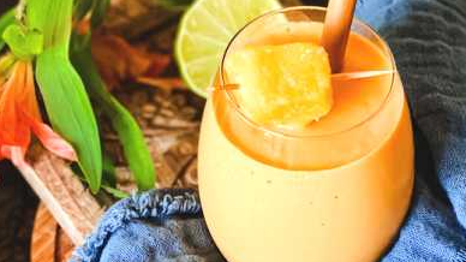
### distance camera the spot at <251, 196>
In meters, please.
0.735 m

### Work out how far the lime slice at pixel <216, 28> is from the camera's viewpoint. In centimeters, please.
87.5 cm

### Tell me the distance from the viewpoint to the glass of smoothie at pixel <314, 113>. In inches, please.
27.9 in

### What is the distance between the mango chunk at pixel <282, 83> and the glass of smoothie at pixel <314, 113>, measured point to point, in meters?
0.017 m

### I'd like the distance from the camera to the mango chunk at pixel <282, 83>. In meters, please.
0.705 m

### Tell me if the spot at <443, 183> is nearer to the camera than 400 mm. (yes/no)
no

